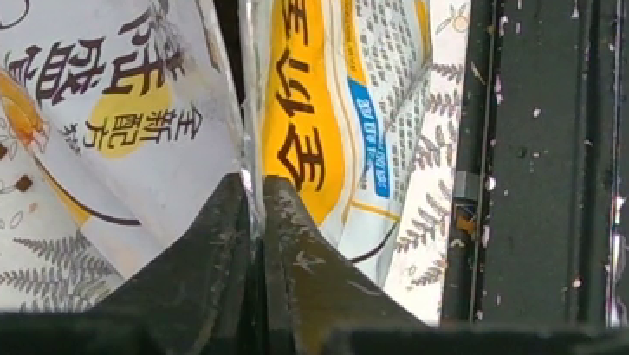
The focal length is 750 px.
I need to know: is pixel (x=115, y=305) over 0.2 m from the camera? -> Nope
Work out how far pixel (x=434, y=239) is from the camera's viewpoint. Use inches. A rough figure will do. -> In this image, the depth of pixel (x=434, y=239) is roughly 15 in.
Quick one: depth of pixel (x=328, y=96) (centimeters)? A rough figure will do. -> The depth of pixel (x=328, y=96) is 18 cm.
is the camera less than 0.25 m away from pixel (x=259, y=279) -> Yep
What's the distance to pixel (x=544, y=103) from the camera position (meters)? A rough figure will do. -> The depth of pixel (x=544, y=103) is 0.38 m.
